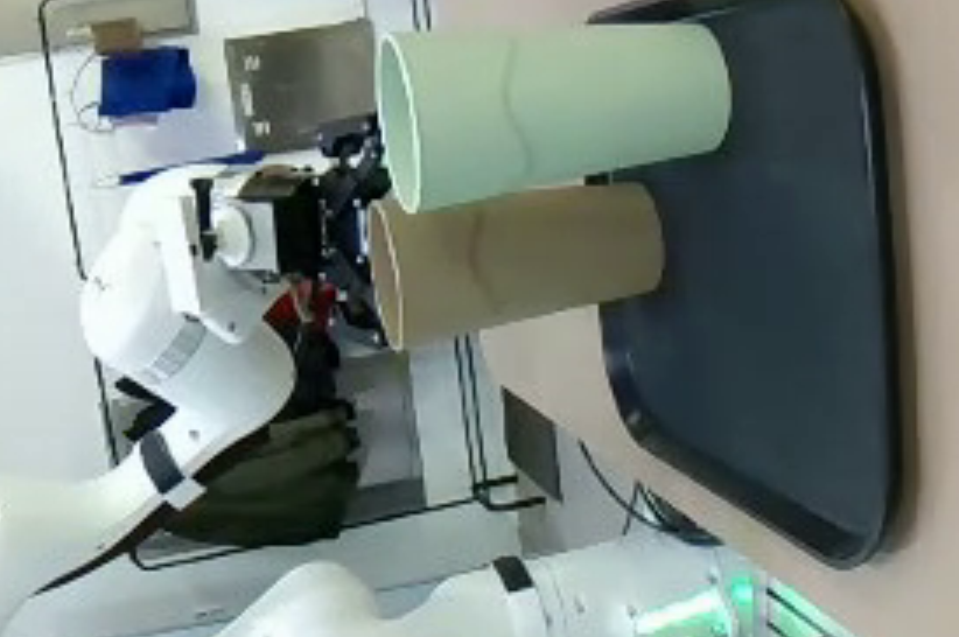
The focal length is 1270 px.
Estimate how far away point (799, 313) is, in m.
0.558
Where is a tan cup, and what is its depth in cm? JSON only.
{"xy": [565, 246], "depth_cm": 68.3}
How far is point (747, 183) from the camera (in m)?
0.585
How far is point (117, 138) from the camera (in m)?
4.071
